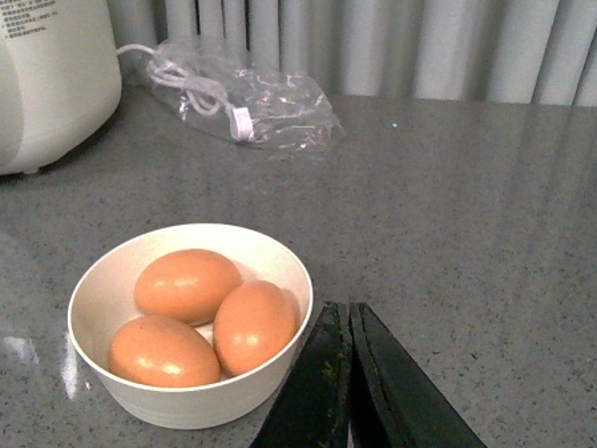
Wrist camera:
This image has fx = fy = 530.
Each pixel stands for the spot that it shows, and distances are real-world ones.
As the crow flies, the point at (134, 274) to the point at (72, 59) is 23 cm.
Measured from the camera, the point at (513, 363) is 29 cm away.
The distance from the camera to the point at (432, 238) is 39 cm.
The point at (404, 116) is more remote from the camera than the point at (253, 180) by 14 cm.
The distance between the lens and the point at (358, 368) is 8 cm.
